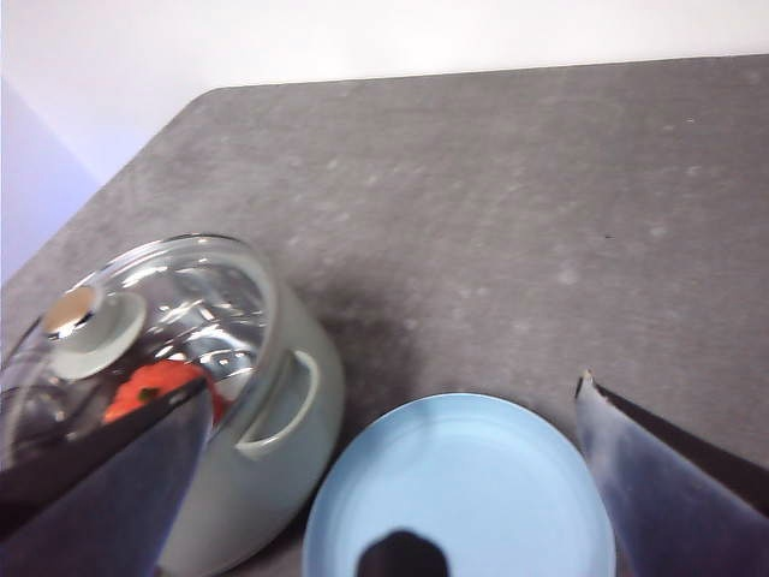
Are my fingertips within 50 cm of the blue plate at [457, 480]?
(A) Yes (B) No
(A) Yes

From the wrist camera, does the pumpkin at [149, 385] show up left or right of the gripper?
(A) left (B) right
(A) left

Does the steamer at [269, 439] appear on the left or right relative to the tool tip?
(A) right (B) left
(B) left

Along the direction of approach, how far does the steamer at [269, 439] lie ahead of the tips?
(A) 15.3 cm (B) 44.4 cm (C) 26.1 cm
(A) 15.3 cm

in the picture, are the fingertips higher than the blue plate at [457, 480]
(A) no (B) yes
(B) yes

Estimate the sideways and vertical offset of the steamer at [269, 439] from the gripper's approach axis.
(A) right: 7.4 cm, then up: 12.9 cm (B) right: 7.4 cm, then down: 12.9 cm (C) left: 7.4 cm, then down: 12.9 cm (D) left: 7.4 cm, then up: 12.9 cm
(C) left: 7.4 cm, then down: 12.9 cm

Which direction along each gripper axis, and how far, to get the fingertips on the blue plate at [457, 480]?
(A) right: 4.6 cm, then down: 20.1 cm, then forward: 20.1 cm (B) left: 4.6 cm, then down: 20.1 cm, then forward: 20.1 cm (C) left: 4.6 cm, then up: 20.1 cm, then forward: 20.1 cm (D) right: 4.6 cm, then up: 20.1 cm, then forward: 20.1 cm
(A) right: 4.6 cm, then down: 20.1 cm, then forward: 20.1 cm

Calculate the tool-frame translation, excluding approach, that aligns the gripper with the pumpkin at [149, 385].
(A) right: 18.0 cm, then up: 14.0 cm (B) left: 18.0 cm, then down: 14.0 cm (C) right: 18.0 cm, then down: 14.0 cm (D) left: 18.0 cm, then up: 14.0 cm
(B) left: 18.0 cm, then down: 14.0 cm

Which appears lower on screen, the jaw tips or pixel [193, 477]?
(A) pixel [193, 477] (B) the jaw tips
(A) pixel [193, 477]

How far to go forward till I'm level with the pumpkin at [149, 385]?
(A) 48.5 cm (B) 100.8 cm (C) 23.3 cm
(C) 23.3 cm

